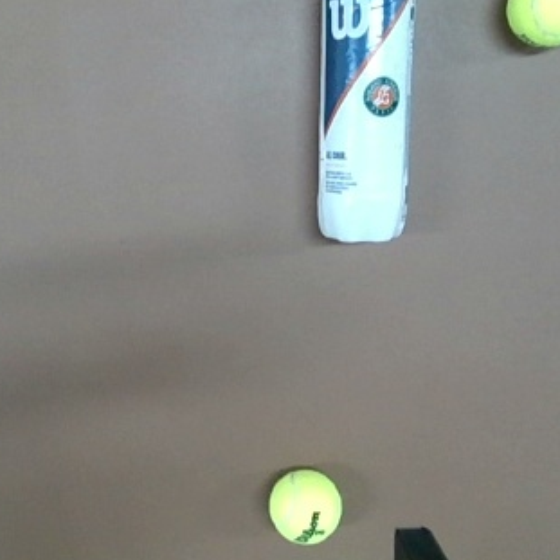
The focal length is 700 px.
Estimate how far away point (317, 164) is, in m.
0.619
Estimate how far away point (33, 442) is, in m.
0.684
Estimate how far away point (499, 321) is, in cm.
64.6
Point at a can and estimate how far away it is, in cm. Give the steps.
Position in the image: (370, 0)
Edge pixels: (321, 103), (410, 105)
Span in pixels = sqrt((410 - 321)^2 + (105 - 103)^2) = 89 px
Real span: about 6.9 cm
Distance from the camera = focal length * real span / span in pixels = 700 * 6.9 / 89 = 54.3 cm
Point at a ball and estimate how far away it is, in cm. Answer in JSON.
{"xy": [550, 9], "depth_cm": 53.4}
